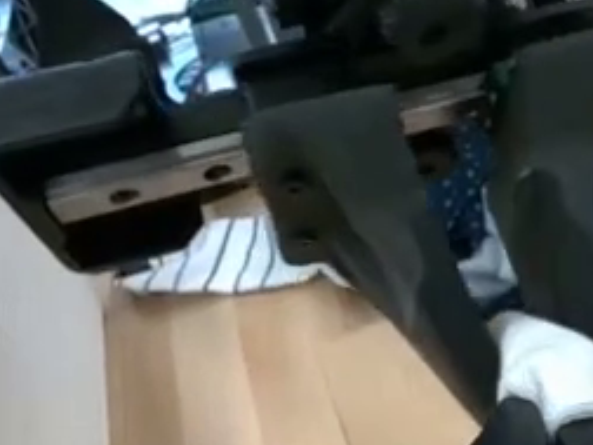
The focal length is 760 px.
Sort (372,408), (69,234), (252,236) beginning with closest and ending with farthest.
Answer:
(69,234) → (372,408) → (252,236)

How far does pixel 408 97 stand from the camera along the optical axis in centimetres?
17.7

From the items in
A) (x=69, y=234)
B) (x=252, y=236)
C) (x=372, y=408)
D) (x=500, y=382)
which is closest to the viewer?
(x=500, y=382)

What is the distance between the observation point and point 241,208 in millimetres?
612

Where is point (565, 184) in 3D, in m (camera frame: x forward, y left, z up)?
(0.151, -0.055, 0.008)

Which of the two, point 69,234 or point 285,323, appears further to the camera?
point 285,323

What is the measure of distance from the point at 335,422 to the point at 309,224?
0.26m

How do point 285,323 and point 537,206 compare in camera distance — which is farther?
point 285,323

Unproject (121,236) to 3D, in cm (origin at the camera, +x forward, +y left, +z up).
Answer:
(19.4, 4.0, -0.4)

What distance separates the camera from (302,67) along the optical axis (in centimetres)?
16.7

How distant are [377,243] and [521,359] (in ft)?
0.12

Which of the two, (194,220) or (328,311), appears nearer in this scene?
(194,220)

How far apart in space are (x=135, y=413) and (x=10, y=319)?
0.339 feet

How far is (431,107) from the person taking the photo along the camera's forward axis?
7.02 inches

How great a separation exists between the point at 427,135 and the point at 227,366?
315mm

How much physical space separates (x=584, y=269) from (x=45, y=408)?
12.76 inches

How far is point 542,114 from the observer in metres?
0.16

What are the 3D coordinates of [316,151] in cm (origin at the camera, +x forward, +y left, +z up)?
(15.2, -0.4, 1.3)

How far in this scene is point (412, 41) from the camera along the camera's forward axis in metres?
0.17

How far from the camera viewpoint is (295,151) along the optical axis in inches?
6.09

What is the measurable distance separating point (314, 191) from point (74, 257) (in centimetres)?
6.4

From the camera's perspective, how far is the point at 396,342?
43.9 centimetres

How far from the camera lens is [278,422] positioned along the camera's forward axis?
16.77 inches
